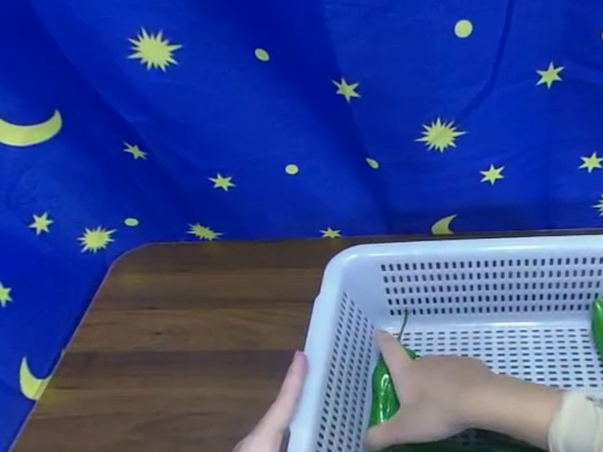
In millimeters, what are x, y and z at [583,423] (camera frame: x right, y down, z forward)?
(169, 134, 311)

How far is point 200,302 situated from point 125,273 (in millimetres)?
126

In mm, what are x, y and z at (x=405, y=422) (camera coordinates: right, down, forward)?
(79, 169, 424)

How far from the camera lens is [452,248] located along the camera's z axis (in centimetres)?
52.8

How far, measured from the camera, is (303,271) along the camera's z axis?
706 mm

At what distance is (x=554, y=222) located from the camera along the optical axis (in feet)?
2.06

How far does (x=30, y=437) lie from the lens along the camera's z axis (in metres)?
0.61

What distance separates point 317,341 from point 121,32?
0.33m

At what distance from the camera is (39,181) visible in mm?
680

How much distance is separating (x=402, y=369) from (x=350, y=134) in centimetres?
25.4

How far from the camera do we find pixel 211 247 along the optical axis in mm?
768

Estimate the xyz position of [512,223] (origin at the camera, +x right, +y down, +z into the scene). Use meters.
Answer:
(0.246, -0.005, 0.636)

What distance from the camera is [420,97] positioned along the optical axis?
1.702 ft

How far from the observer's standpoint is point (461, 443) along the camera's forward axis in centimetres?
47.6

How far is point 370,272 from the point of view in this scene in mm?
541
